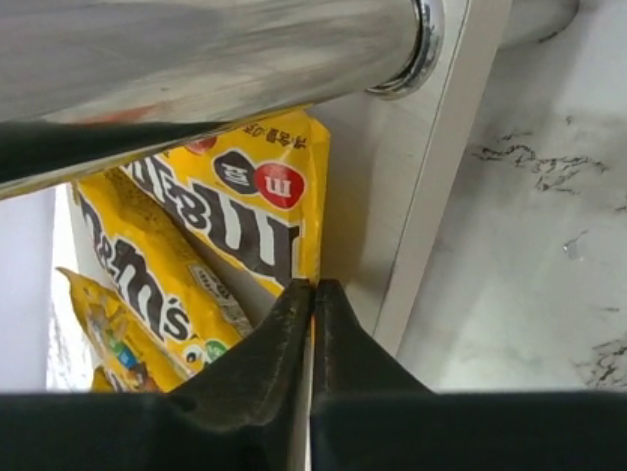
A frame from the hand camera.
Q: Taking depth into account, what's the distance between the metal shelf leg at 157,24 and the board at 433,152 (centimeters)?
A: My estimate is 6.4 cm.
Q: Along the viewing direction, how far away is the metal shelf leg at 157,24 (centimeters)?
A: 8.0 cm or so.
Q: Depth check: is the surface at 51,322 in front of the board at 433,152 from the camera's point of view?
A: No
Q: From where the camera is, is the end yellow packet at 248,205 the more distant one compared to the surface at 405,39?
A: Yes
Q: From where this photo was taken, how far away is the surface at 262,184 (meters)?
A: I'd estimate 0.138 m.
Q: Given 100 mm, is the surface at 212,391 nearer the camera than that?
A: Yes
